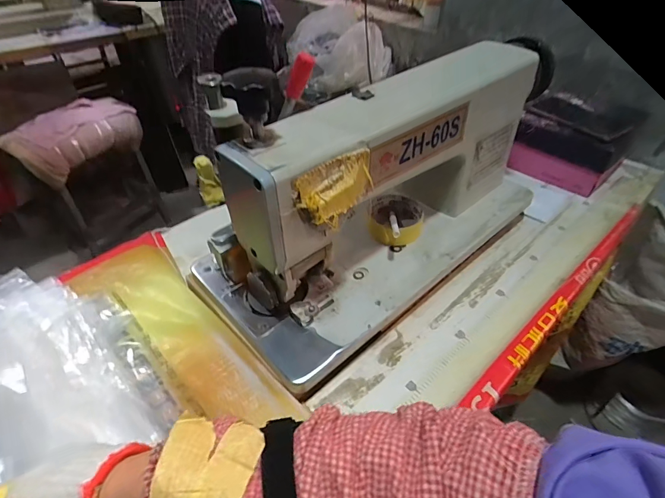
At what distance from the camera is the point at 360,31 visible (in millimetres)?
1389

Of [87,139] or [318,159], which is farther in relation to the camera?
[87,139]

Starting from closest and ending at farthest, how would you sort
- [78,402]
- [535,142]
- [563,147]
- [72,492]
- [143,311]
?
[72,492] → [78,402] → [143,311] → [563,147] → [535,142]

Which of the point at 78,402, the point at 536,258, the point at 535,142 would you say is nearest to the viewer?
the point at 78,402

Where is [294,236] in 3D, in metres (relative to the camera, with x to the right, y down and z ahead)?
(-0.036, -0.012, 0.367)

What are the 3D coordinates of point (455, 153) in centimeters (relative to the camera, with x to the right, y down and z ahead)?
(16.2, -12.5, 50.9)

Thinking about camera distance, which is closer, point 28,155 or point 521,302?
point 521,302

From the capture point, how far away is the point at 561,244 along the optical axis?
61.1 cm

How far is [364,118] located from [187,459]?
32.8 cm

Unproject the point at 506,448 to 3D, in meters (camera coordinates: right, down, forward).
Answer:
(0.099, 0.113, 0.219)

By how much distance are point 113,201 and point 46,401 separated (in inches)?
65.73

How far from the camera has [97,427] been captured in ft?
1.179

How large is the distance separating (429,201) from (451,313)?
0.181 meters

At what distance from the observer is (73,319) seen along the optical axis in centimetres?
44.7

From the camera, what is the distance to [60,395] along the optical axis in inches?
14.69

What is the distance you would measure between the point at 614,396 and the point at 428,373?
1.092m

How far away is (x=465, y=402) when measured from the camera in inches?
17.15

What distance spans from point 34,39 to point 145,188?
0.686m

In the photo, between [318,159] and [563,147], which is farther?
[563,147]

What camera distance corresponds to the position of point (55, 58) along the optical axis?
1652 mm

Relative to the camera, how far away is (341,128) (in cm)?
37.8

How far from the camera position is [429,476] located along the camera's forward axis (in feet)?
0.713

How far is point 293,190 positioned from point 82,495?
0.252 m
